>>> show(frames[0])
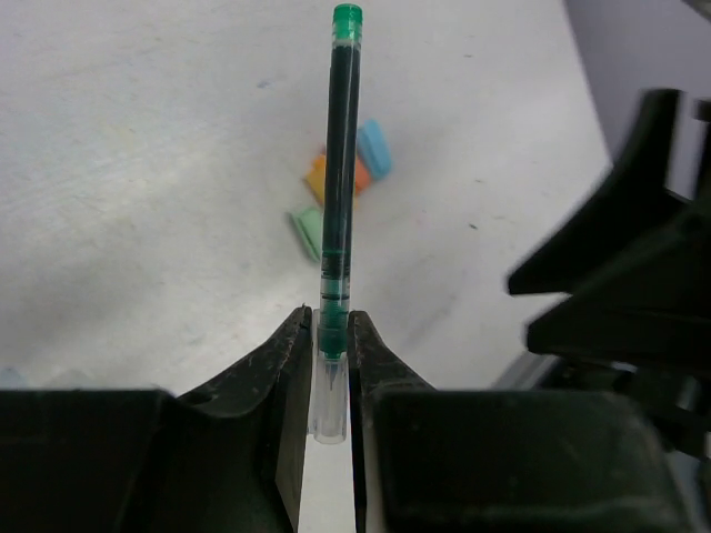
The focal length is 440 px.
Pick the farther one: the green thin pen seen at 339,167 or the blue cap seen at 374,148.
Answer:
It would be the blue cap.
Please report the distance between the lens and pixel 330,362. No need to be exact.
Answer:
Around 140 millimetres.
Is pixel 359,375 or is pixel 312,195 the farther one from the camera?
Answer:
Pixel 312,195 is the farther one.
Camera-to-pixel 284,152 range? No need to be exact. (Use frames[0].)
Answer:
Roughly 323 millimetres.
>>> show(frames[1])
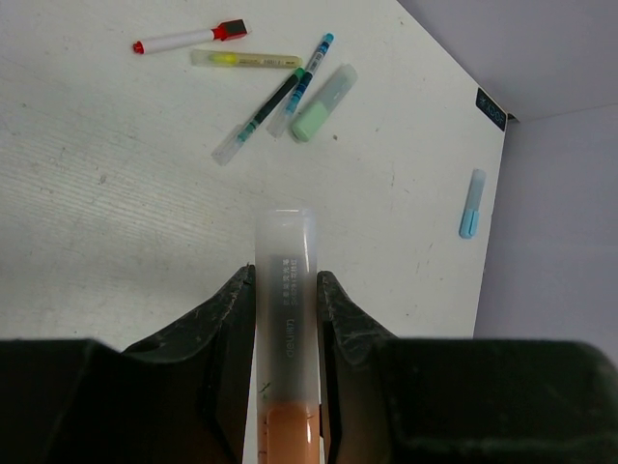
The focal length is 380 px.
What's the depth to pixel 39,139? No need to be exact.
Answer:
270 millimetres or so.
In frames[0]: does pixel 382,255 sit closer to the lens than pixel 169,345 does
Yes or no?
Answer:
no
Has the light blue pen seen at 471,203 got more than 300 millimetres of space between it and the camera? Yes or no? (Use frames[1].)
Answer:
yes
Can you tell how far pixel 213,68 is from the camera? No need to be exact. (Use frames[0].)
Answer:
Close to 293 millimetres.
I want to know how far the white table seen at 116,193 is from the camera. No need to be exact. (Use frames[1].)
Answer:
302 millimetres from the camera.
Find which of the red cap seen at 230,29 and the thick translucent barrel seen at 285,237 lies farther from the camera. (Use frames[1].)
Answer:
My answer is the red cap.
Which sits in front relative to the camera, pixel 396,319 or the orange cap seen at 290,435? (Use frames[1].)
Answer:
Closer: the orange cap seen at 290,435
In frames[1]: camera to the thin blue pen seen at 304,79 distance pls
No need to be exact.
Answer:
401 millimetres or so.
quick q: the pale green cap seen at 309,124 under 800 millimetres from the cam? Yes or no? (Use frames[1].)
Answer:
yes
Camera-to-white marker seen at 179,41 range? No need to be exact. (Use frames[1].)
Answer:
It's 322 millimetres away.
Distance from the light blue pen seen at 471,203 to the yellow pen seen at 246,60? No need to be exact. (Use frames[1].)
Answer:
About 435 millimetres, straight-line.
